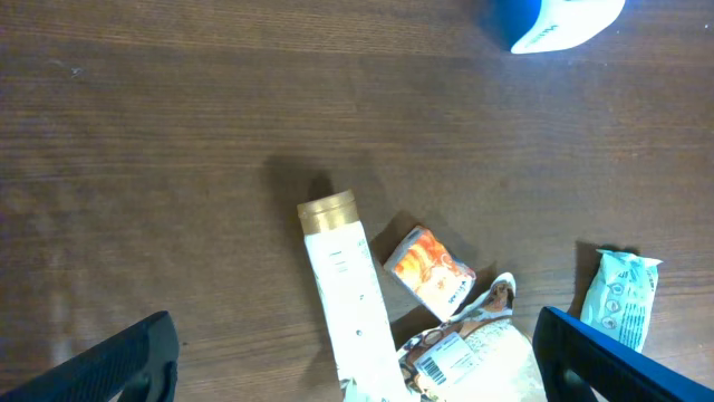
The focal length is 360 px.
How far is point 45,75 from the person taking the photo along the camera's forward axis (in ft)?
0.903

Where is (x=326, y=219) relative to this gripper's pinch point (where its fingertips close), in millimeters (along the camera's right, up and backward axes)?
(-24, 20, -191)

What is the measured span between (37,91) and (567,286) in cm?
51.9

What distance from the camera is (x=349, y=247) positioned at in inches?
11.51

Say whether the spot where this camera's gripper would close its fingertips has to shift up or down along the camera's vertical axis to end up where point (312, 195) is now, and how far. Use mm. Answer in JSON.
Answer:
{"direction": "up", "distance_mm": 39}

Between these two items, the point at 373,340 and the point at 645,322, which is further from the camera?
the point at 645,322

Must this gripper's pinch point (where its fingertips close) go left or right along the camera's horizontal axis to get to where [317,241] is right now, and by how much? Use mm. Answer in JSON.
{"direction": "left", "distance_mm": 32}

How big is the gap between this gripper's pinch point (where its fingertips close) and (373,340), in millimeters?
215

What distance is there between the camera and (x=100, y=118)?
0.934 ft

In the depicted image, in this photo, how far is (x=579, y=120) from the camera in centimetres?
39.0

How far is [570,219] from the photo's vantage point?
1.283 ft

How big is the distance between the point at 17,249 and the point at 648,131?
623mm

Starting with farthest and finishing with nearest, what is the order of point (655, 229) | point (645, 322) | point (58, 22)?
point (655, 229) → point (645, 322) → point (58, 22)

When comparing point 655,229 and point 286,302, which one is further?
point 655,229

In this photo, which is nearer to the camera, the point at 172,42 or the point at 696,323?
the point at 172,42

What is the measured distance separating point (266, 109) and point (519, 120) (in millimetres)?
254

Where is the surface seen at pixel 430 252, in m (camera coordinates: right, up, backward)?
(0.064, -0.046, -0.323)

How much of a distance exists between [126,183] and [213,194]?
0.220 ft

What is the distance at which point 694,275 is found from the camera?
43.5 cm

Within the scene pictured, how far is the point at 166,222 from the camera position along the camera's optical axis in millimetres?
298

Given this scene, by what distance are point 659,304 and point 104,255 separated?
1.908 ft

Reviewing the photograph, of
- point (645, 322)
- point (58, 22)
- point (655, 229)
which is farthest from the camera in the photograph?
point (655, 229)

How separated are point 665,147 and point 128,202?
564 mm

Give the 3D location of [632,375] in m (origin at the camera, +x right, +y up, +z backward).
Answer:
(0.049, -0.031, -0.064)

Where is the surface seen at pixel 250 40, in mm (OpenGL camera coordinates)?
(-93, 138, -310)

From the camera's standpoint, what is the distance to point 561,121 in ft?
1.264

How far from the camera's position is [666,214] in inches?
16.64
